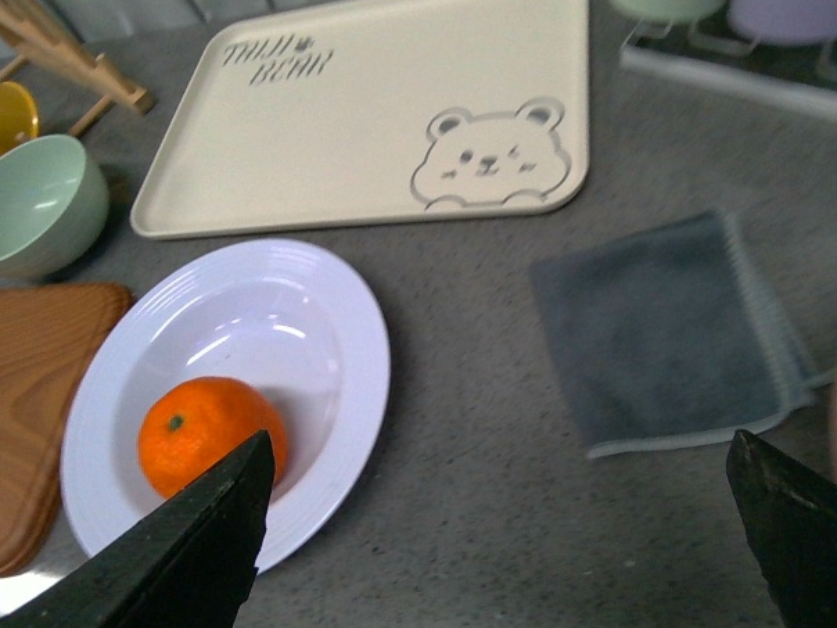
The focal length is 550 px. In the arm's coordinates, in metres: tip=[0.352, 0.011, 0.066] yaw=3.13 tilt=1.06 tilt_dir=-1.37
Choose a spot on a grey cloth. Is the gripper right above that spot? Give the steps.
Grey cloth: at (675, 348)
Spot straight below the gripper: (607, 555)
Error right in the image ≈ 0.049 m
Error up in the image ≈ 0.102 m
Image right, in the arm's axes = (cos(yaw), sin(yaw)) = (cos(3.13), sin(3.13)) = (-1.000, 0.012)
Image up, in the arm's axes = (-sin(yaw), cos(yaw)) = (-0.012, -1.000)
Move = error right × image right + error up × image up = 0.049 × (-1.000, 0.012) + 0.102 × (-0.012, -1.000) = (-0.050, -0.101) m
Target = tip + move = (0.352, 0.011) + (-0.050, -0.101) = (0.302, -0.090) m
Length of the move = √((-0.050)² + (-0.101)²) = 0.113 m
Lined up (within 0.02 m)? 0.113 ≥ 0.02, so no
